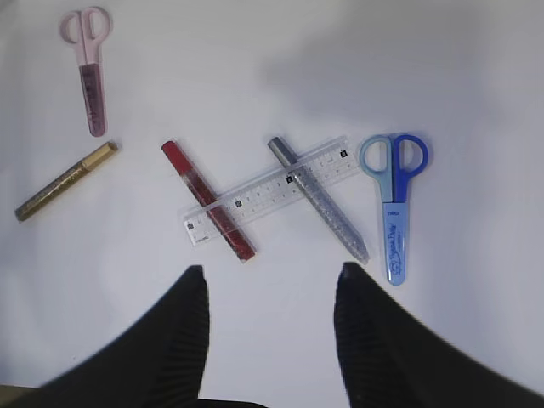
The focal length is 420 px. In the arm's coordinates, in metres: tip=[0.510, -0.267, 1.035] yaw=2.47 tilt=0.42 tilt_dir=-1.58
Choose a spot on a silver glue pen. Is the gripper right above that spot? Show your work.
Silver glue pen: pixel (319, 200)
Spot straight below the gripper: (338, 189)
Gap right in the image: about -0.015 m
Gap up in the image: about -0.008 m
Image right, in the arm's axes = (cos(yaw), sin(yaw)) = (cos(2.47), sin(2.47)) = (-0.783, 0.622)
Image up, in the arm's axes = (-sin(yaw), cos(yaw)) = (-0.622, -0.783)
Move = gap right * image right + gap up * image up = -0.015 * (-0.783, 0.622) + (-0.008) * (-0.622, -0.783) = (0.017, -0.003) m
New position = tip + move = (0.510, -0.267) + (0.017, -0.003) = (0.527, -0.270) m
Length of the move = sqrt(0.017^2 + (-0.003)^2) = 0.017 m
Lined up (within 0.02 m)? 0.017 < 0.02, so yes
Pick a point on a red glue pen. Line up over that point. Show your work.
Red glue pen: pixel (208, 200)
Spot straight below the gripper: (338, 189)
Gap right in the image: about -0.115 m
Gap up in the image: about -0.011 m
Image right, in the arm's axes = (cos(yaw), sin(yaw)) = (cos(2.47), sin(2.47)) = (-0.783, 0.622)
Image up, in the arm's axes = (-sin(yaw), cos(yaw)) = (-0.622, -0.783)
Move = gap right * image right + gap up * image up = -0.115 * (-0.783, 0.622) + (-0.011) * (-0.622, -0.783) = (0.097, -0.063) m
New position = tip + move = (0.510, -0.267) + (0.097, -0.063) = (0.607, -0.330) m
Length of the move = sqrt(0.097^2 + (-0.063)^2) = 0.116 m
Lined up before the move (within 0.02 m)? 0.116 >= 0.02, so no
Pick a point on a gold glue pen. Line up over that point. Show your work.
Gold glue pen: pixel (64, 180)
Spot straight below the gripper: (338, 189)
Gap right in the image: about -0.267 m
Gap up in the image: about 0.003 m
Image right, in the arm's axes = (cos(yaw), sin(yaw)) = (cos(2.47), sin(2.47)) = (-0.783, 0.622)
Image up, in the arm's axes = (-sin(yaw), cos(yaw)) = (-0.622, -0.783)
Move = gap right * image right + gap up * image up = -0.267 * (-0.783, 0.622) + 0.003 * (-0.622, -0.783) = (0.207, -0.168) m
New position = tip + move = (0.510, -0.267) + (0.207, -0.168) = (0.717, -0.435) m
Length of the move = sqrt(0.207^2 + (-0.168)^2) = 0.267 m
Lined up before the move (within 0.02 m)? 0.267 >= 0.02, so no
